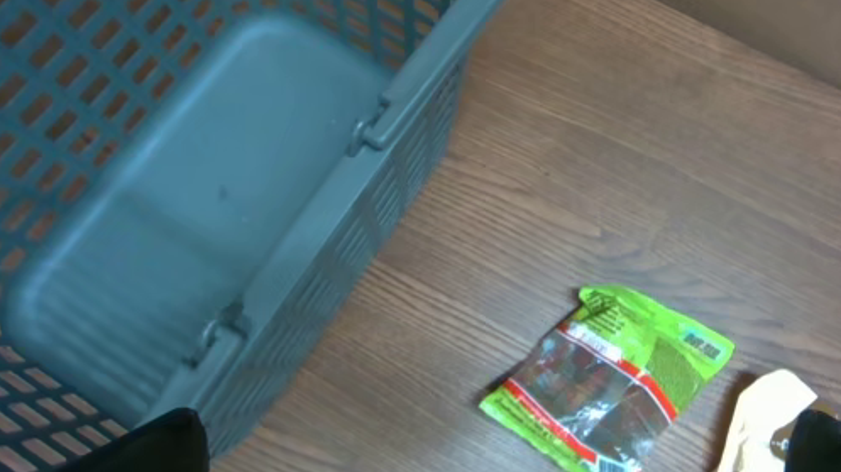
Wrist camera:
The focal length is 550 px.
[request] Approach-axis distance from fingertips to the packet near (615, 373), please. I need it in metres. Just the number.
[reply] 0.280
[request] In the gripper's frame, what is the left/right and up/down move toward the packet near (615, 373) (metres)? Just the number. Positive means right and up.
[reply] 0.101, -0.212
